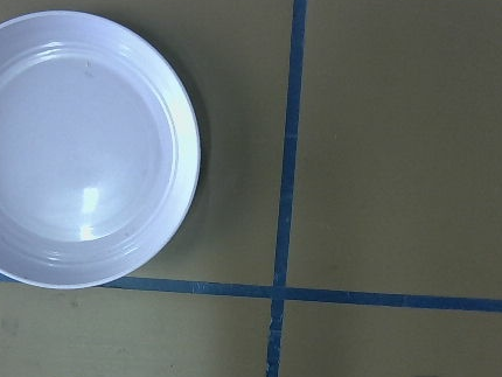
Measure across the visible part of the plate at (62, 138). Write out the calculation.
True size ≈ 20.1 cm
Opposite edges: (61, 11), (61, 287)
Size in pixels = 287 − 11 = 276 px
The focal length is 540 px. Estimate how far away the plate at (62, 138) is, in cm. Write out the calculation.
Distance = focal length × true size ÷ size in pixels = 540 × 20.1 ÷ 276 = 39.3 cm
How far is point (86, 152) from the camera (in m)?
0.415
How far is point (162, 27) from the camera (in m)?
0.409
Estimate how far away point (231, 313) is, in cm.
42.6
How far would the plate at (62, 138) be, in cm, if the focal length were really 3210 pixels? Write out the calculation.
Distance = focal length × true size ÷ size in pixels = 3210 × 20.1 ÷ 276 = 233.8 cm
